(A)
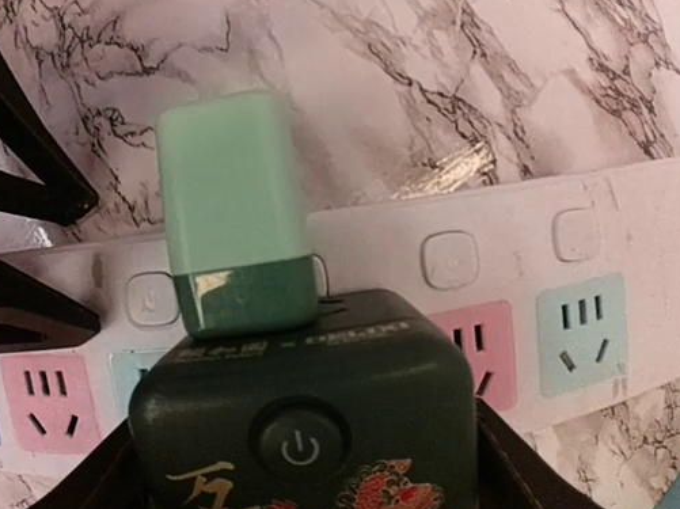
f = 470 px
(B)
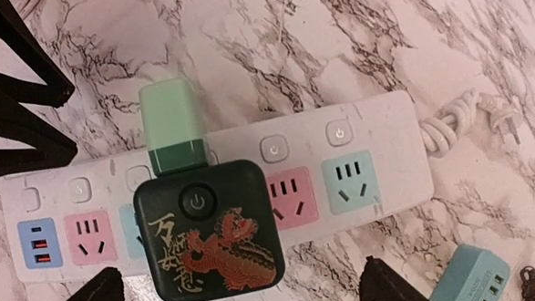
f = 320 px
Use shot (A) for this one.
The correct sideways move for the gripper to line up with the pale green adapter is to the left.
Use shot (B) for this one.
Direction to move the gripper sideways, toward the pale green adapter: left.
